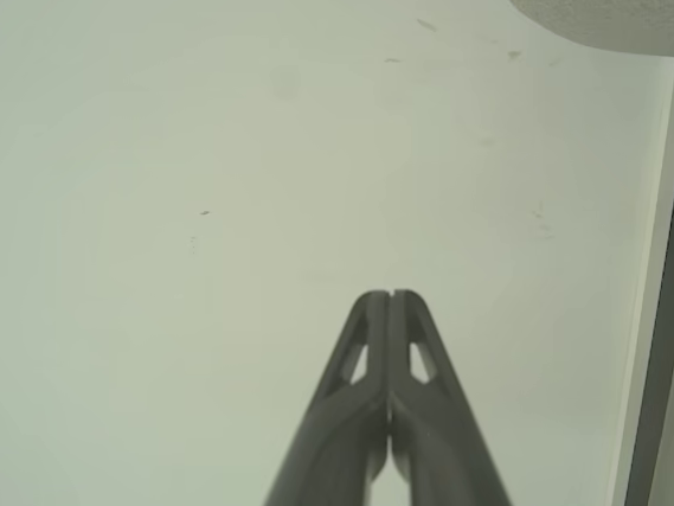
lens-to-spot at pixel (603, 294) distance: 777 mm
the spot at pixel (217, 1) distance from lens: 624 mm
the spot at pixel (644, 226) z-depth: 748 mm
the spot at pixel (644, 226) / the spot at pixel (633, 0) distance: 548 mm
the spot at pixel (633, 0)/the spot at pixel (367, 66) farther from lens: The spot at pixel (367, 66)
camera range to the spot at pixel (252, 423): 789 mm
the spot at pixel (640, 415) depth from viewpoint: 844 mm
